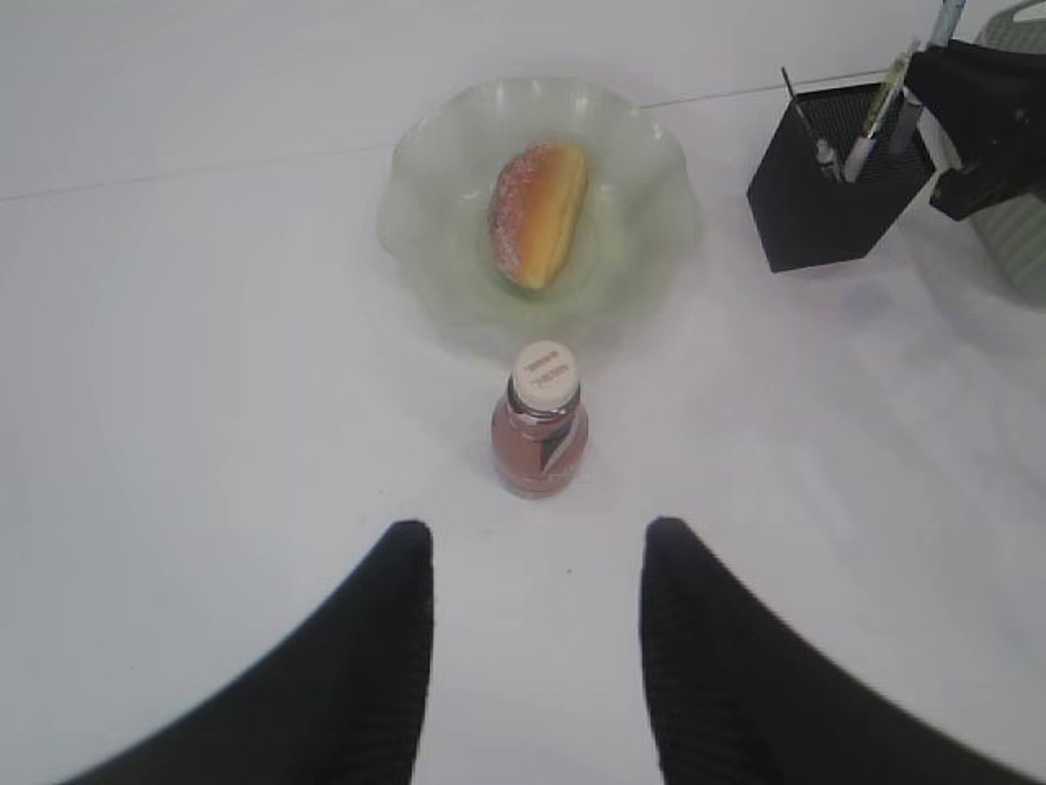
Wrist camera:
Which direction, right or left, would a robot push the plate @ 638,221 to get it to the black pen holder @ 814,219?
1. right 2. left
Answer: 1.
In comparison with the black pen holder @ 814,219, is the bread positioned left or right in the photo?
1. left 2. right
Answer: 1.
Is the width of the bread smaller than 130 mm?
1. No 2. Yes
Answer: 2.
